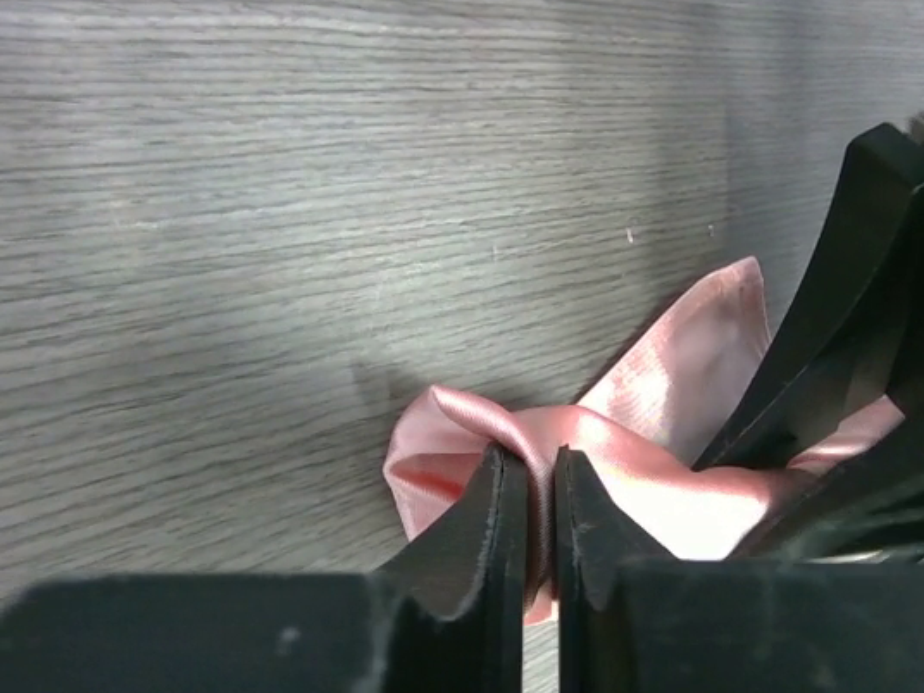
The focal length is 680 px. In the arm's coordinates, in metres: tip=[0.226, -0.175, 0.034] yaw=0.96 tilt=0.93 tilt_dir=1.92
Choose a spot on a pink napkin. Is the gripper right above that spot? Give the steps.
Pink napkin: at (664, 399)
Where the gripper would land: (481, 443)
Error right in the picture: about 0.063 m
Error up in the picture: about 0.004 m
Picture right, in the arm's axes = (cos(yaw), sin(yaw)) = (cos(0.96), sin(0.96)) = (0.574, 0.819)
Picture up, in the arm's axes = (-sin(yaw), cos(yaw)) = (-0.819, 0.574)
Move = error right * picture right + error up * picture up = 0.063 * (0.574, 0.819) + 0.004 * (-0.819, 0.574) = (0.033, 0.054) m
New position = tip + move = (0.226, -0.175) + (0.033, 0.054) = (0.259, -0.121) m
Distance to move = sqrt(0.033^2 + 0.054^2) = 0.063 m
Lined up (within 0.02 m)? 0.063 >= 0.02, so no
